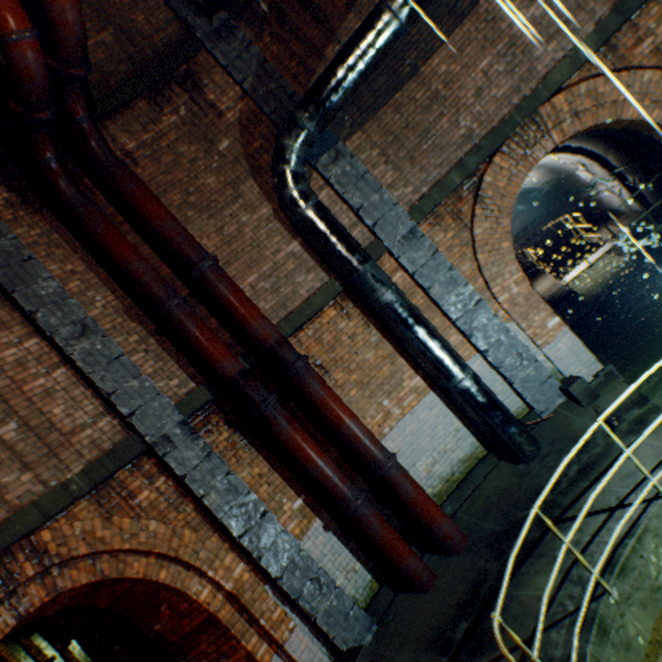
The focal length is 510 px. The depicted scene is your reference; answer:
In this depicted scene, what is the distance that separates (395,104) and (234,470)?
7.07 meters

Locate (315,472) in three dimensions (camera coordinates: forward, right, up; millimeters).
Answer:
(7573, -236, -2170)

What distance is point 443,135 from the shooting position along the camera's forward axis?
965 cm

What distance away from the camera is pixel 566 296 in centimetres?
1459

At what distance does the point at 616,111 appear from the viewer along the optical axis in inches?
349

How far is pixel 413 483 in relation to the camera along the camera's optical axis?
315 inches

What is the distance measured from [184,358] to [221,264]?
1901mm

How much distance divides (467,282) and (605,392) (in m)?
3.08

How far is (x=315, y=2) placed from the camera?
9856 mm

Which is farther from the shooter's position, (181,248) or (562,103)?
(562,103)

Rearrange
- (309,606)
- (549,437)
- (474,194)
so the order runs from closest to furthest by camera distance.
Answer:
(309,606) → (549,437) → (474,194)

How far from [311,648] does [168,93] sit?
953 centimetres

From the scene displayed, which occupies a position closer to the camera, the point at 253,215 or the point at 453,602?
the point at 453,602

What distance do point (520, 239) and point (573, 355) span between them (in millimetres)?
18343

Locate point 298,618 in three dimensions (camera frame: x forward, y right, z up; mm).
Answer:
(6825, -467, -4057)

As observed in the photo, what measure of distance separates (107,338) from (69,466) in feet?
6.49

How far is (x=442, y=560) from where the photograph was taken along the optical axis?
310 inches

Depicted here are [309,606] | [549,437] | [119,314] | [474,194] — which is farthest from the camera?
[474,194]

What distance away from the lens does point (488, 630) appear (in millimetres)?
6078

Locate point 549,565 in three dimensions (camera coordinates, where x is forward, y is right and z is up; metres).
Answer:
(6.32, 2.81, -3.04)

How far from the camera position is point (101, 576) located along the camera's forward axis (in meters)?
5.69

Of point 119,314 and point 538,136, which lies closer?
point 119,314

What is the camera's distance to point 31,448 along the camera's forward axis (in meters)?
6.14
